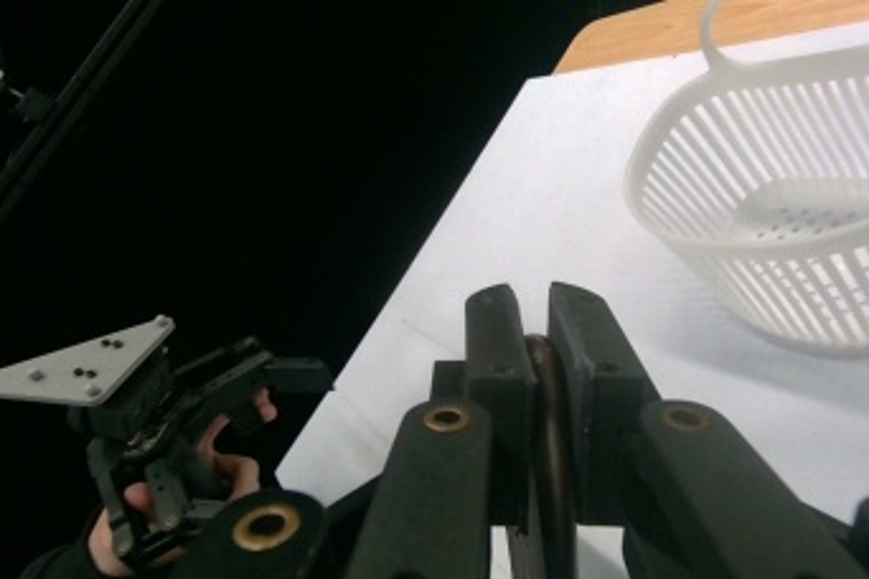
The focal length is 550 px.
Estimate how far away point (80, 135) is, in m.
0.91
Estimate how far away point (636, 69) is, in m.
0.48
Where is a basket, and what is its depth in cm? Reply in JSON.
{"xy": [821, 184], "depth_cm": 28.7}
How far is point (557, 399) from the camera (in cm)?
8.7
